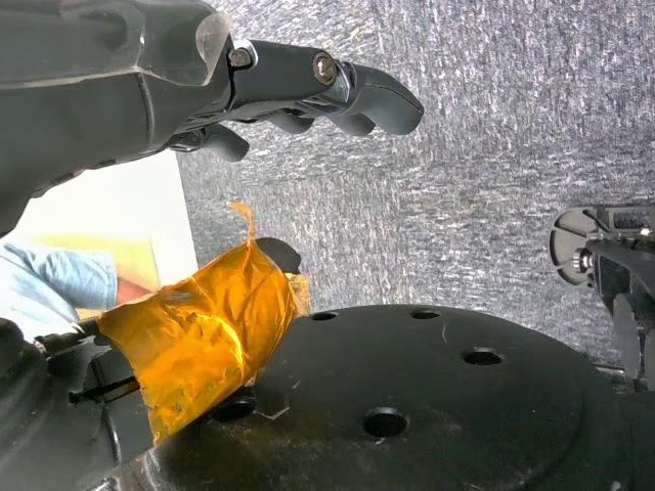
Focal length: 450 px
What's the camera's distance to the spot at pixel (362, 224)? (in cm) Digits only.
67.5
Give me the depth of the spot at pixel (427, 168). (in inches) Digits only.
22.7
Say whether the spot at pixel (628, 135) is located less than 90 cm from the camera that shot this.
Yes.
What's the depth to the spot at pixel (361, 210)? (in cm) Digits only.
66.7
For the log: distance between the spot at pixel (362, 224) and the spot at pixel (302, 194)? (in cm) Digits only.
12.7
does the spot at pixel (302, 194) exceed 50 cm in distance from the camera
Yes.
